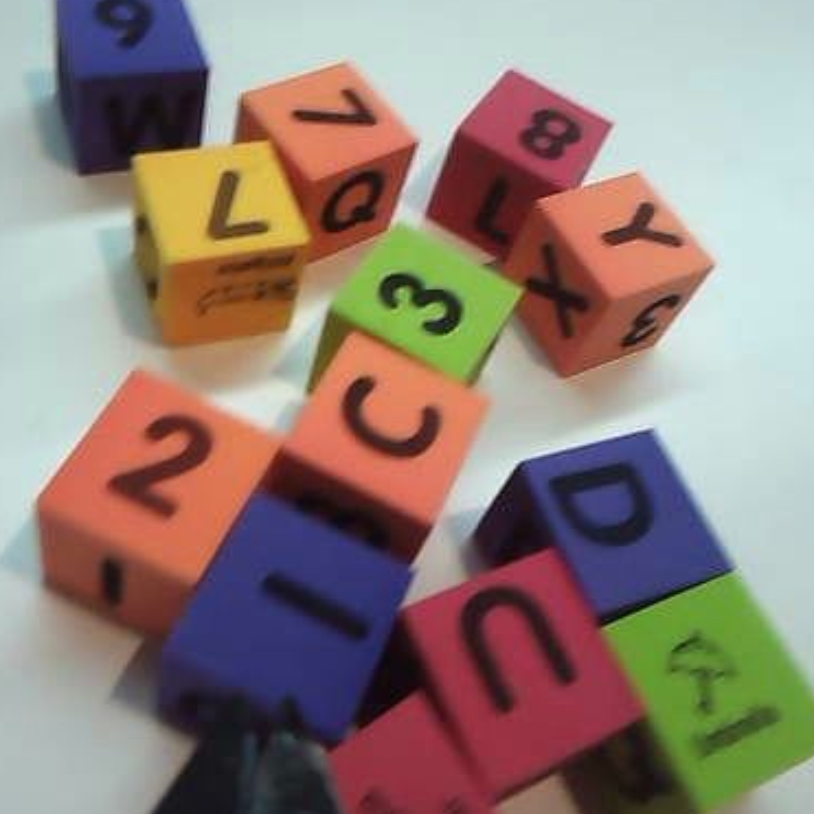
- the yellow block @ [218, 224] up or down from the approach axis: Down.
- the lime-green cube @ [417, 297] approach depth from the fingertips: 235 mm.
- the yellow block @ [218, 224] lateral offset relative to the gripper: 40 mm left.
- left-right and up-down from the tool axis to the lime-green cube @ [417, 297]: 28 mm right, 70 mm down.
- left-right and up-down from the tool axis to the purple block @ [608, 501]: 84 mm right, 110 mm down.
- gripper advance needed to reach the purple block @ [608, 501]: 176 mm.
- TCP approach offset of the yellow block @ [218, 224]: 247 mm.
